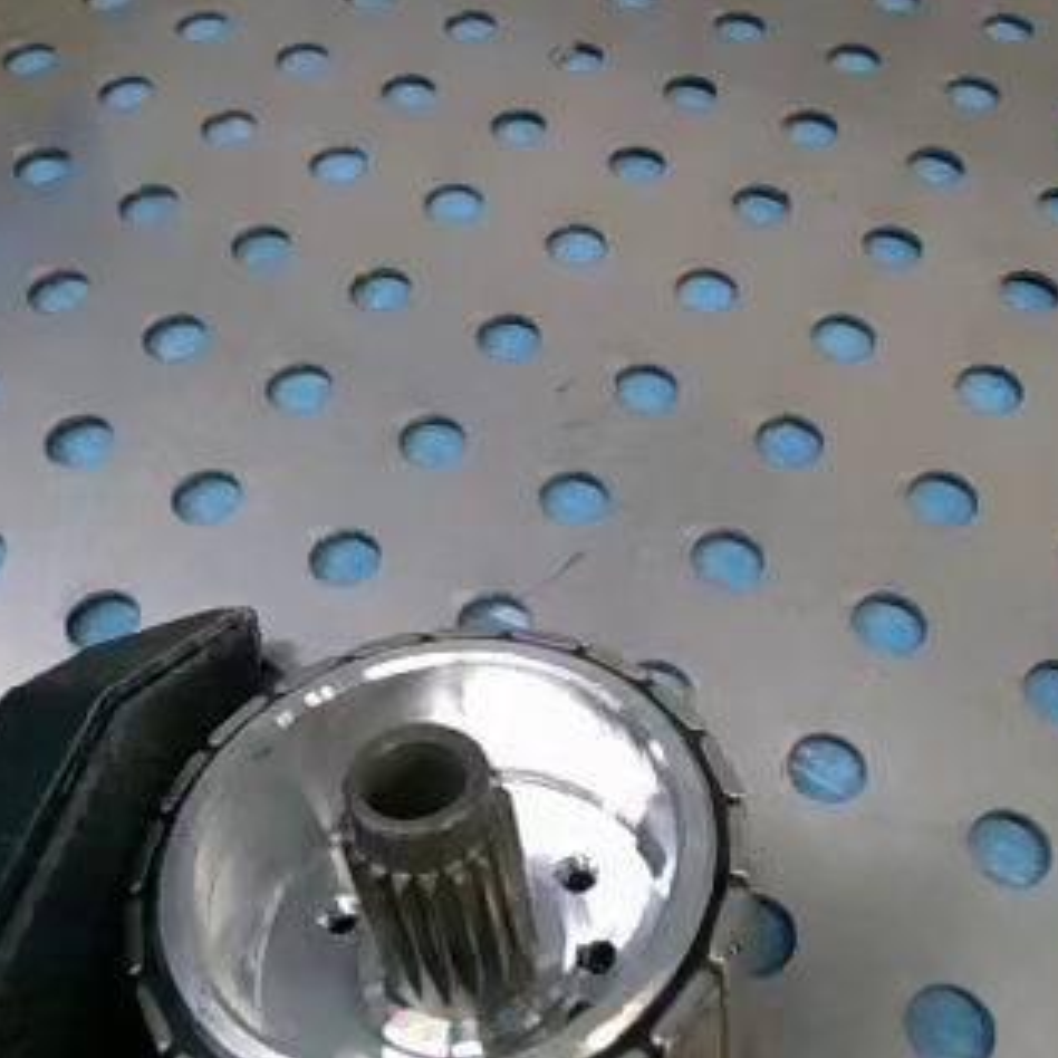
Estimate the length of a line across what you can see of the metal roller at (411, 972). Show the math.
True size ≈ 3.3 cm
Edge pixels: (138, 972), (731, 972)
Size in pixels = 731 - 138 = 593 px
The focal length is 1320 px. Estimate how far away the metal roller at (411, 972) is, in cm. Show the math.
Depth = focal length · true size / size in pixels = 1320 · 3.3 / 593 = 7.3 cm
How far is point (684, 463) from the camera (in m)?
0.122
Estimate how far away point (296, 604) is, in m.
0.114
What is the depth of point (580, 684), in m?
0.085
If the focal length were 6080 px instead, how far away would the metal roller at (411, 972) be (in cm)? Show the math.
Depth = focal length · true size / size in pixels = 6080 · 3.3 / 593 = 33.8 cm
